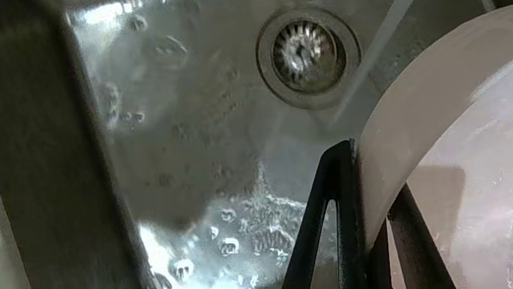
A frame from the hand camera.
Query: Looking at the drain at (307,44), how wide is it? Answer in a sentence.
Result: A grasp on the drain at (307,44) requires a jaw opening of about 4.2 inches.
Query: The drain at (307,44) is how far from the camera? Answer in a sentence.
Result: Measured from the camera, the drain at (307,44) is 19.7 inches away.
